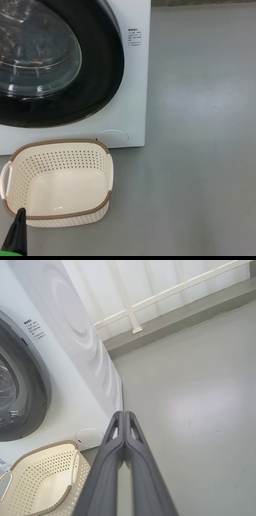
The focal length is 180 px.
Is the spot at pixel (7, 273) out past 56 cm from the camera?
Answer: no
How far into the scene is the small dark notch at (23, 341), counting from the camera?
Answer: The small dark notch at (23, 341) sits about 36.3 cm away.
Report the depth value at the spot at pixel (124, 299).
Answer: About 102.9 cm from the camera.
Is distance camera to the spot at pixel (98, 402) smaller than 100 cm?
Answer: yes
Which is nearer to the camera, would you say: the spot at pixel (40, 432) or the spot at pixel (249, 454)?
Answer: Pretty sure it's the spot at pixel (249, 454).
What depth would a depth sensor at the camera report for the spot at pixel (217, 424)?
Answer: Roughly 54.3 cm.
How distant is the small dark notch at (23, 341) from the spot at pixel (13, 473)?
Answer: ~45.7 cm
